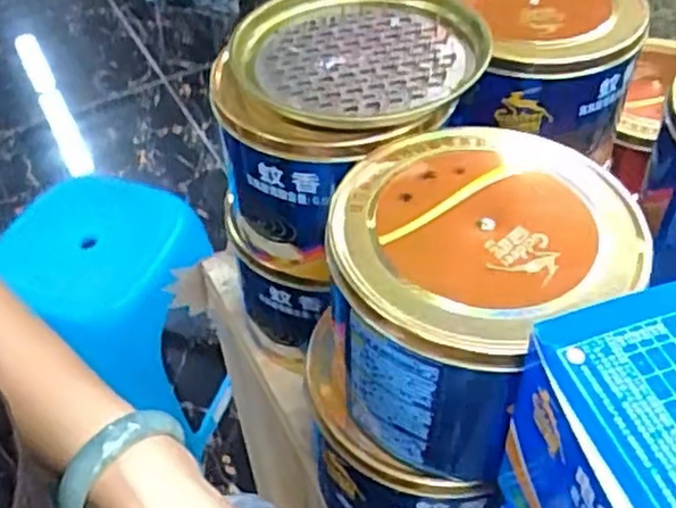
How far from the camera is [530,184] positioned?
1.121 ft

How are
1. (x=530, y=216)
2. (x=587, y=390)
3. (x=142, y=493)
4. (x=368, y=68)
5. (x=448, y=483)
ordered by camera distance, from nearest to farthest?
(x=587, y=390) → (x=142, y=493) → (x=530, y=216) → (x=448, y=483) → (x=368, y=68)

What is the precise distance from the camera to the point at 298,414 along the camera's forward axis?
0.516 m

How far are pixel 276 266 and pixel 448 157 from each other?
0.458ft

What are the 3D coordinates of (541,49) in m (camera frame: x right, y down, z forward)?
(0.117, -0.118, 0.429)

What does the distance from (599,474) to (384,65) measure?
0.253m

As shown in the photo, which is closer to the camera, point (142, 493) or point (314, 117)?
point (142, 493)

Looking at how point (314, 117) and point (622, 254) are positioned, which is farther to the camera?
point (314, 117)

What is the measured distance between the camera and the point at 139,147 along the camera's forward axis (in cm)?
206.1

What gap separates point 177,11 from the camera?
2.626 metres

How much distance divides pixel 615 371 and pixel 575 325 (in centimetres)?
2.1

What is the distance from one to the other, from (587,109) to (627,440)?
262 millimetres

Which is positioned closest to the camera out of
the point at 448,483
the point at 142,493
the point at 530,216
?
the point at 142,493

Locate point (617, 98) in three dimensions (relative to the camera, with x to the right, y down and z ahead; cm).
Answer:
(17.1, -9.6, 46.1)

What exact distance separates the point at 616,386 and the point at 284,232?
221 mm

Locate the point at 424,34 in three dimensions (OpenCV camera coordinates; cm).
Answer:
(5.0, -12.9, 43.4)

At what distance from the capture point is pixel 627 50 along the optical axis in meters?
0.430

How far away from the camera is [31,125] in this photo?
2.067 meters

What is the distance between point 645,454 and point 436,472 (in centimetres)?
14.4

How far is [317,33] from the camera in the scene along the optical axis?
0.440 m

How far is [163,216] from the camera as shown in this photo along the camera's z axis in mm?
1223

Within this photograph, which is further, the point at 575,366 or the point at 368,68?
the point at 368,68

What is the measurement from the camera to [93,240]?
119.5cm
